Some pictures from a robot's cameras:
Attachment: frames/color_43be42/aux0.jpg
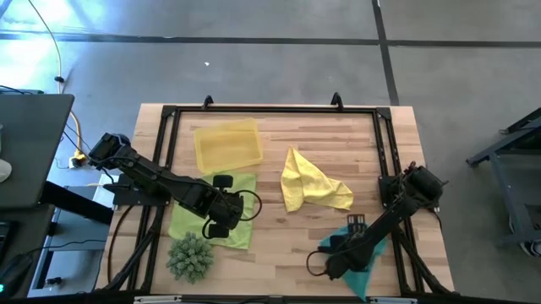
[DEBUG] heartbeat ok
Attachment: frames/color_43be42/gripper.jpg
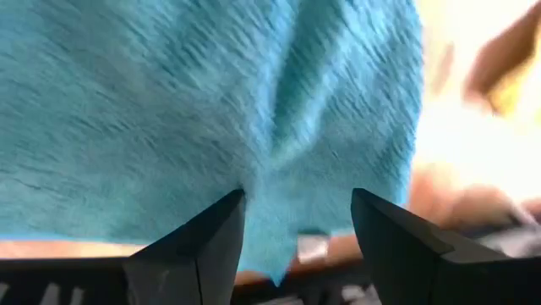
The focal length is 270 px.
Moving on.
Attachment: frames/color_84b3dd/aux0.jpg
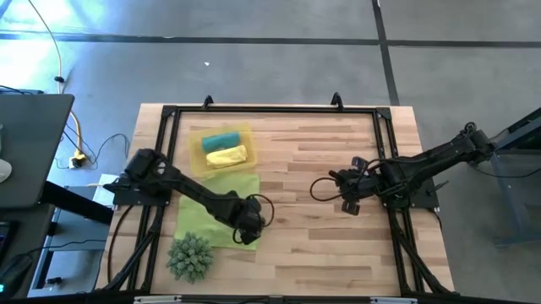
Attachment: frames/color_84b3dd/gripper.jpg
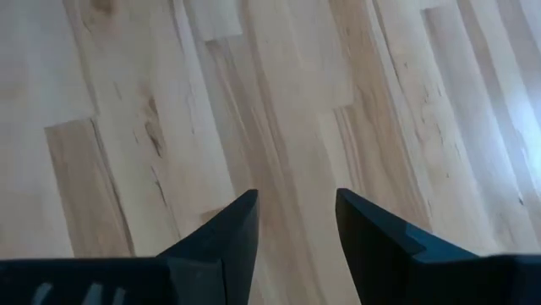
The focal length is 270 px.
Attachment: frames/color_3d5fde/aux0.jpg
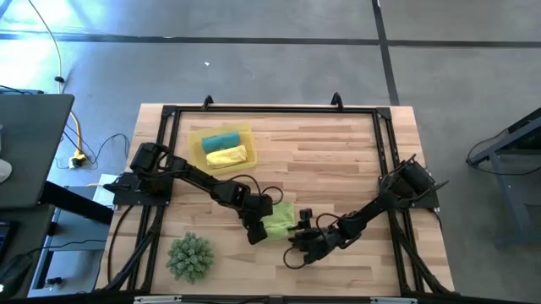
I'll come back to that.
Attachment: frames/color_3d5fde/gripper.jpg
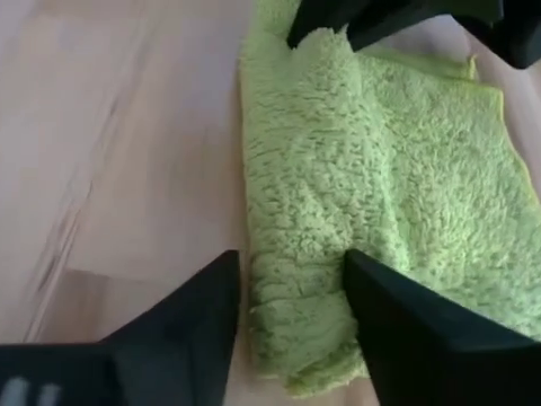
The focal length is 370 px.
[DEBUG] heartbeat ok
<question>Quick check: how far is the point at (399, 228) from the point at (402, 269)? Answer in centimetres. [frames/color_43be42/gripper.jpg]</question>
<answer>1 cm</answer>
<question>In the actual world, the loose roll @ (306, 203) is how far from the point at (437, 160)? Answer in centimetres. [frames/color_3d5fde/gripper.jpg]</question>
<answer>7 cm</answer>
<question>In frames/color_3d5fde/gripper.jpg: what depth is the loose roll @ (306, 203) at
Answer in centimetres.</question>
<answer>11 cm</answer>
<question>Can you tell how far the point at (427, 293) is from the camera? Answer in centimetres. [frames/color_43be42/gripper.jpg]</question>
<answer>6 cm</answer>
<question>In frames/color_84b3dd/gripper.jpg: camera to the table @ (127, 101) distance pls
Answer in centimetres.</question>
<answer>23 cm</answer>
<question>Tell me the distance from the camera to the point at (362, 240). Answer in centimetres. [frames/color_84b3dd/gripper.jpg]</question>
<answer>8 cm</answer>
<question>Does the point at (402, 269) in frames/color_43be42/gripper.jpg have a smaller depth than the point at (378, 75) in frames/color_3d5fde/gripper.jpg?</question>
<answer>yes</answer>
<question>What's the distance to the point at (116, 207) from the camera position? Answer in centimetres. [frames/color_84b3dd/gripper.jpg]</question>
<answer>22 cm</answer>
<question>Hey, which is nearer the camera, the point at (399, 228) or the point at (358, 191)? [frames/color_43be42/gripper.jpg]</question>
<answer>the point at (399, 228)</answer>
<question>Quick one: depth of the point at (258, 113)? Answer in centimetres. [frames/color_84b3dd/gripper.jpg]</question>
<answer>24 cm</answer>
